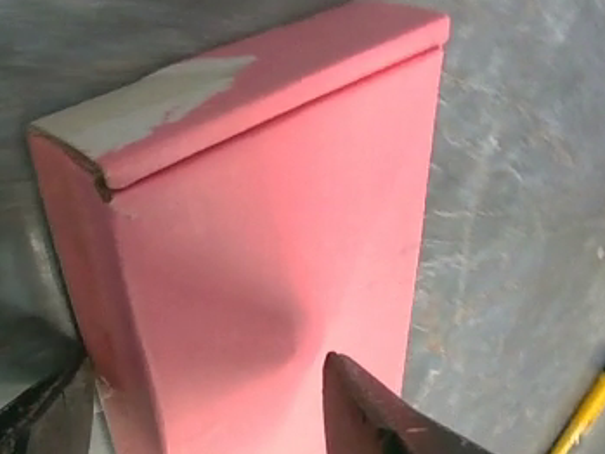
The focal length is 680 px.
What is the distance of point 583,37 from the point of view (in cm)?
24.2

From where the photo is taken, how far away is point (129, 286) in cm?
10.9

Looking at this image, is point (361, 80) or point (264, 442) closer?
point (361, 80)

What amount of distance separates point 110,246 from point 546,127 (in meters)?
0.191

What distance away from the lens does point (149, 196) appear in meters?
0.104

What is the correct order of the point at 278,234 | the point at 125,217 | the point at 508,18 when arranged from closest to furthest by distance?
1. the point at 125,217
2. the point at 278,234
3. the point at 508,18

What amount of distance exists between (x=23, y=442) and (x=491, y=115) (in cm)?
17.7

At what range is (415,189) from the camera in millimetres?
160

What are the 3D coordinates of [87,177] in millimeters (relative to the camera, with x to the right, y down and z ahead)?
(-32, -7, 100)

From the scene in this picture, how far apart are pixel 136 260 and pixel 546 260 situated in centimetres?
24.5

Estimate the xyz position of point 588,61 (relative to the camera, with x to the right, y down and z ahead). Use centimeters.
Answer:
(9.7, -5.6, 25.2)

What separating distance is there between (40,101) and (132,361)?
49mm

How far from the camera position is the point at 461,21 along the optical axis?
19.0cm

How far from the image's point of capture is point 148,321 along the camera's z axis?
0.116m

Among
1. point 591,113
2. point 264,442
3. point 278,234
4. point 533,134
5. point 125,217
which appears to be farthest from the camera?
point 591,113

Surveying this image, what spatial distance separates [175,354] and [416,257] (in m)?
0.073

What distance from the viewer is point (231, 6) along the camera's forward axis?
0.134 meters

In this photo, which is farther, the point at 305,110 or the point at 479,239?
the point at 479,239

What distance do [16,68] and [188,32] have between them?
0.112 ft

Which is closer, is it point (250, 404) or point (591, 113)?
point (250, 404)

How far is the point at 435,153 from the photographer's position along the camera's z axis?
8.24 inches

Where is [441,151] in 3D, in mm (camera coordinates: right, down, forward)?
(40, -22, 210)

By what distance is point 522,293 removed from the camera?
0.311 meters
